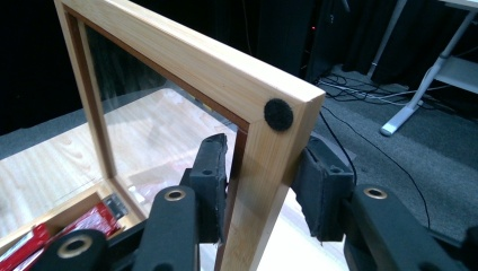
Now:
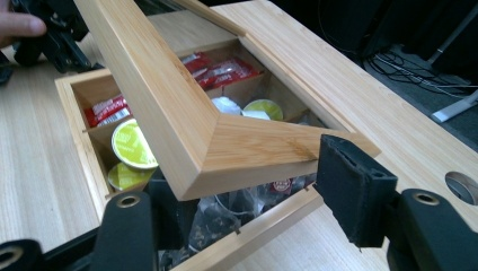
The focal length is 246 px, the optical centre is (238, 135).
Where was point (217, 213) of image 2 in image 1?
out of view
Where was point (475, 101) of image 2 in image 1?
[416, 105]
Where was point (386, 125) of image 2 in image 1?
[284, 223]
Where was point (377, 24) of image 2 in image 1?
[309, 56]
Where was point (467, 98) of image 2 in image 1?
[408, 104]
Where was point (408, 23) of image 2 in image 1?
[339, 46]
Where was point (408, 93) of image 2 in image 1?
[356, 110]
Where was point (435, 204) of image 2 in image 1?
on the gripper
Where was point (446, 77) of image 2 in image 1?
[387, 86]
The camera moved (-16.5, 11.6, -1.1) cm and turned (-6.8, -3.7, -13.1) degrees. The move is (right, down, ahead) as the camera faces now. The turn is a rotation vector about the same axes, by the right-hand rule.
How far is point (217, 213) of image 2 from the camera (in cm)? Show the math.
In image 1: out of view, so can't triangulate
Depth by eye ≈ 19.3 cm
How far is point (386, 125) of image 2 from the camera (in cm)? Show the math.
In image 1: (284, 223)
Lens distortion: small
With the camera's turn undone = (284, 223) rotated by (6.8, 3.7, 13.1) degrees = (281, 202)
Shift in x = 281 − 386 = -105 px
Pixels from centre = 281 − 238 = 43 px
Depth = (focal length × move right − pixels from centre × move ahead) ÷ shift = (246 × (-16.5) − 43 × (-1.1)) ÷ (-105) = (-4059 − (-47.3)) ÷ (-105) = -4011.7 ÷ (-105) = 38.2 cm
